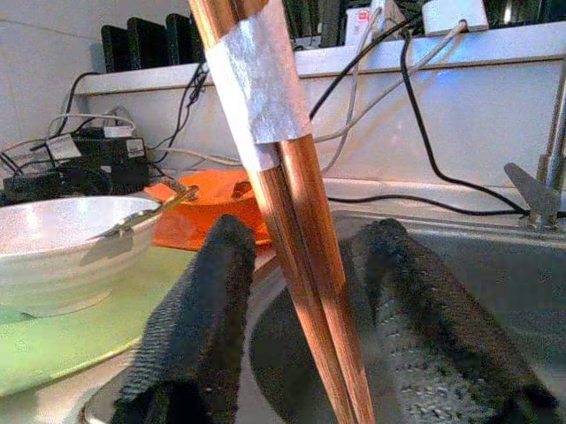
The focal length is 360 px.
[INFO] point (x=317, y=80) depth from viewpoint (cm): 55.2
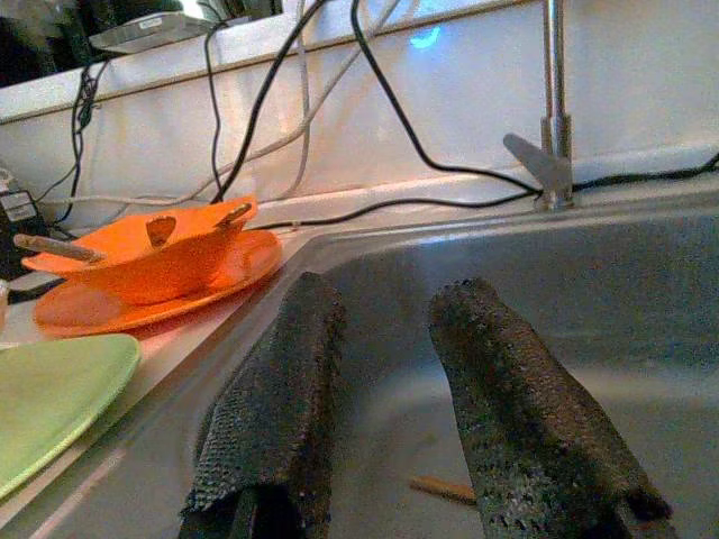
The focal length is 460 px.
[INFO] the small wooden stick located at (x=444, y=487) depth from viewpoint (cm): 36.8
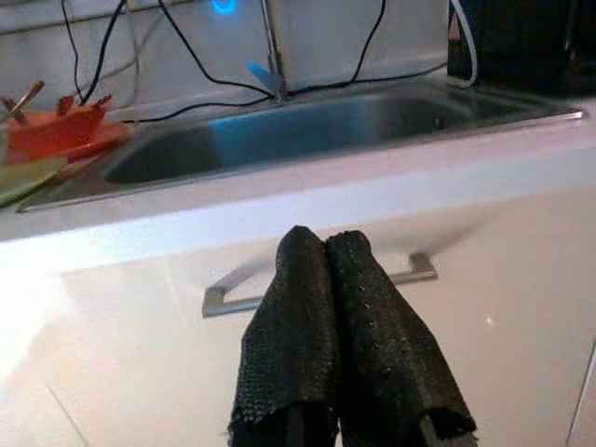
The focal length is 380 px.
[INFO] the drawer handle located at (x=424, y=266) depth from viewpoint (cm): 31.4
